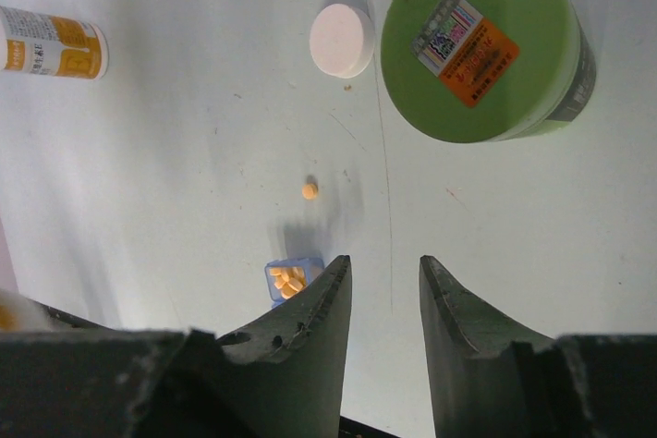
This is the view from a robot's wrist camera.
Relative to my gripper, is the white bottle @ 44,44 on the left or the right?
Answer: left
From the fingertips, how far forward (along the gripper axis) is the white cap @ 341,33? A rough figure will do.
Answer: 143 mm
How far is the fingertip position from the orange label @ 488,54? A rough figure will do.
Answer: 82 mm
